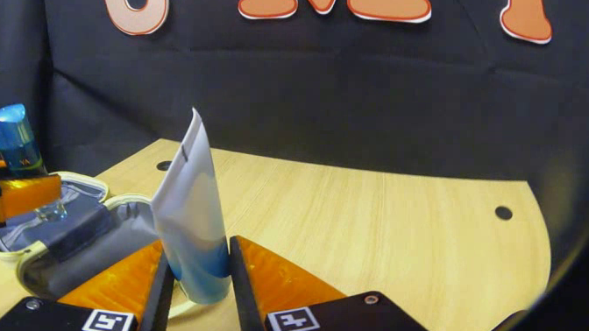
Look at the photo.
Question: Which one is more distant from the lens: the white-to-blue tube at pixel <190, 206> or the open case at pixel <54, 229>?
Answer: open case

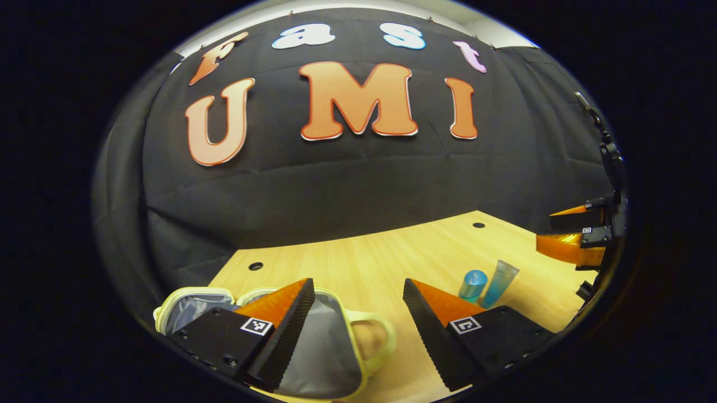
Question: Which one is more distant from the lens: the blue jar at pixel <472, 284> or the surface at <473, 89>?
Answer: surface at <473, 89>

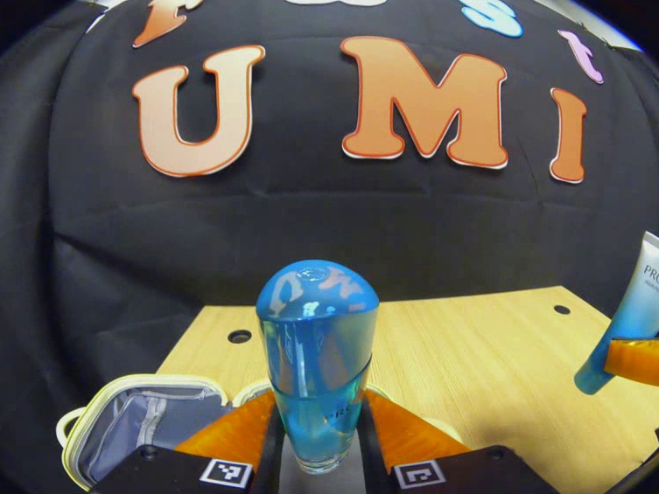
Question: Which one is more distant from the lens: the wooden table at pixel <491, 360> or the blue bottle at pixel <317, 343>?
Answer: wooden table

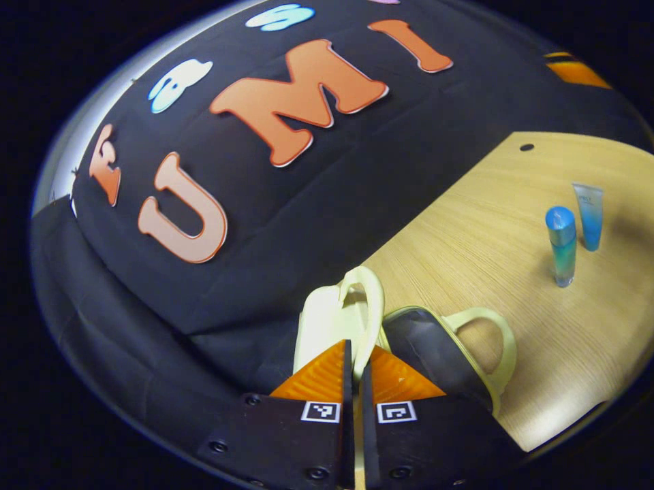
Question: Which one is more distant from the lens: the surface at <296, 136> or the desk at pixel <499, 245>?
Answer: surface at <296, 136>

